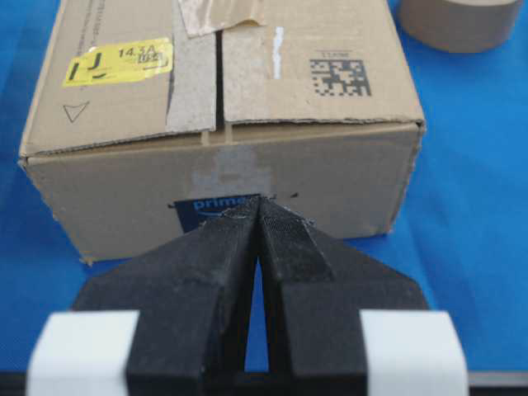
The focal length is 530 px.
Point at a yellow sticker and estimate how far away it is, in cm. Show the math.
Pixel: (127, 62)
Opposite edges: (67, 70), (172, 56)
Size in pixels = √((172 - 67)² + (70 - 56)²) = 106 px
True size ≈ 6.0 cm
Depth = focal length · true size / size in pixels = 530 · 6.0 / 106 = 30.0 cm
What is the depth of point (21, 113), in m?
0.426
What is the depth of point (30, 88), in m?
0.444
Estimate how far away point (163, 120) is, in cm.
25.8
